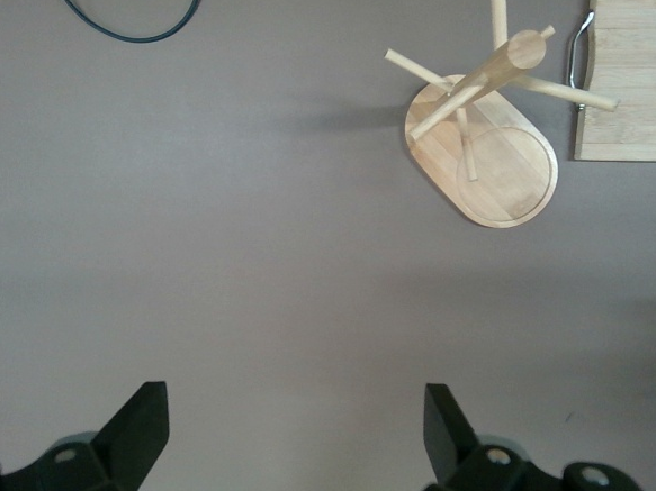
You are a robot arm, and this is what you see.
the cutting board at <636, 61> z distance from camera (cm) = 53
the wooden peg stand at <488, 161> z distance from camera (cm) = 56
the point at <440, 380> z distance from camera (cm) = 62
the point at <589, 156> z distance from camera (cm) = 55
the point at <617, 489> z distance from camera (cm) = 9
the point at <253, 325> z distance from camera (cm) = 62
